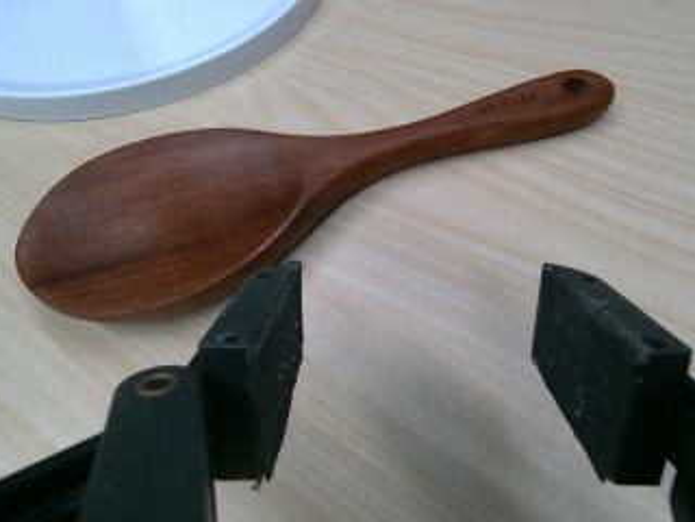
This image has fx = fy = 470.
wooden spoon pixel: (239, 205)
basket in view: NO
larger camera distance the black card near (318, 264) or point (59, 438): no black card in view
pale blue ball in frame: NO
